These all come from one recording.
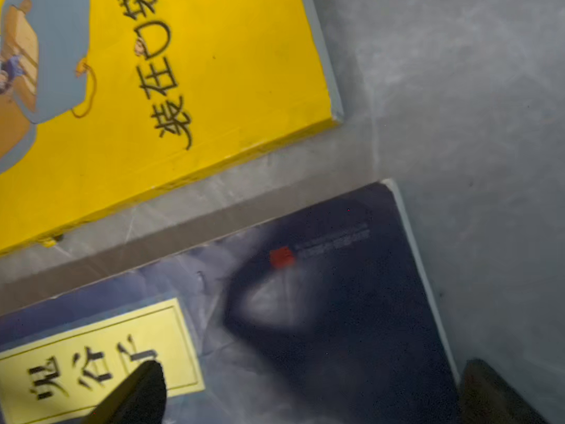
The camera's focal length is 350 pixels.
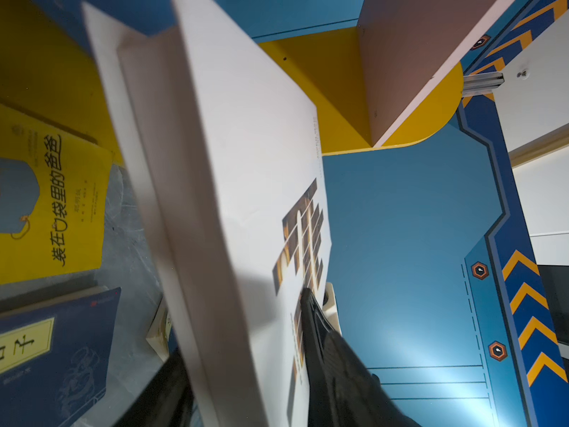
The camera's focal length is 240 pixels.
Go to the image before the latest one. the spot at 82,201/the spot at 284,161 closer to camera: spot at 284,161
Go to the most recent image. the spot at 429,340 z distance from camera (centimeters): 71.1
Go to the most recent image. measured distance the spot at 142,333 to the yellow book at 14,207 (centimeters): 27.2
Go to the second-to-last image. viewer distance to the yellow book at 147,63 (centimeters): 12.8
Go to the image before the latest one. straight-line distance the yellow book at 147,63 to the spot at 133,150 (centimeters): 3.0
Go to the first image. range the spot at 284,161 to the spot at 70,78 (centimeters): 9.3
